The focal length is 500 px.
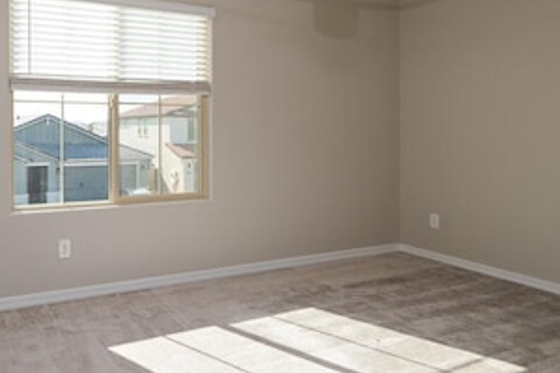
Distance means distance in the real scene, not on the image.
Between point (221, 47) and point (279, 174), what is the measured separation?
1.25 meters

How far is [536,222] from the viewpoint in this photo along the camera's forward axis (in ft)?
15.2

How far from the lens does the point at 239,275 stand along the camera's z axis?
440 centimetres

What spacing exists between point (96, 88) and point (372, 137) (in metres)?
2.89

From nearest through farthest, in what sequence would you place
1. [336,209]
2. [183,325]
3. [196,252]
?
[183,325] < [196,252] < [336,209]

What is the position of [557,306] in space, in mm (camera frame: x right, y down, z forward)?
(1839, 803, 4214)

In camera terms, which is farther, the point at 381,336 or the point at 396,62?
the point at 396,62

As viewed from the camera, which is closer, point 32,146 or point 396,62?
point 32,146

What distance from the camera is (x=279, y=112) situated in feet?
15.0

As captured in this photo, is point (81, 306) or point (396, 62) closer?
point (81, 306)

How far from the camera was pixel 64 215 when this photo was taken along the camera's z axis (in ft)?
11.1

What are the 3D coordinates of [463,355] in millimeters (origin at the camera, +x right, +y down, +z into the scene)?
(939, 899, 3201)

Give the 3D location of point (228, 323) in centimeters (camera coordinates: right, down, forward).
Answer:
(-36, 86, 334)

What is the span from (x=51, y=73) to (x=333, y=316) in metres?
2.54

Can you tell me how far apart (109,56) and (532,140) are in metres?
3.41

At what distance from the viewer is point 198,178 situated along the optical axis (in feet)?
13.8

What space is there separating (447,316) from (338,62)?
238cm

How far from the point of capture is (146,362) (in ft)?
8.85

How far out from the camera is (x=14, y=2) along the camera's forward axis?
3036 millimetres

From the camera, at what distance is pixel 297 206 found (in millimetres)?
4806

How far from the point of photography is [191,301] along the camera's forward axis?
3676 millimetres

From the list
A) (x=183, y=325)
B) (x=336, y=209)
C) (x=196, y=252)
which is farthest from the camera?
(x=336, y=209)

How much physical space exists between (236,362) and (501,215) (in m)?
2.94
